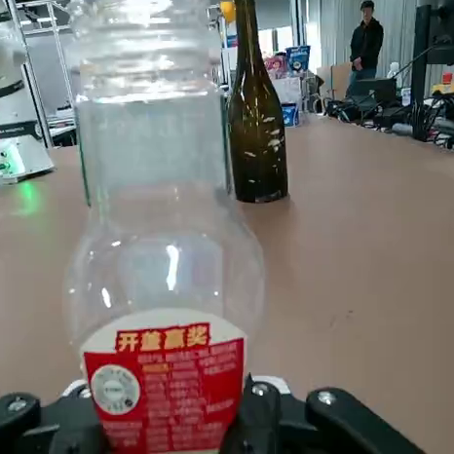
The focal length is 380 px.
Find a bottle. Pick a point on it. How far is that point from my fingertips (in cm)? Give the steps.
Where the fingertips would meet: pixel (185, 354), depth ≈ 15.6 cm
Bottle: pixel (255, 112), depth ≈ 54.2 cm
Ahead = object depth − fingertip depth = 54.2 − 15.6 = 38.6 cm
Right of the fingertips ≈ 8.0 cm
Down from the fingertips ≈ -21.2 cm
Distance = √(ahead² + right² + down²) = √(38.6² + 8.0² + (-21.2)²) = 44.8 cm
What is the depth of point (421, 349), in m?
0.251
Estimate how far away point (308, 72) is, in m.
1.365
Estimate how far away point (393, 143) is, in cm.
85.2
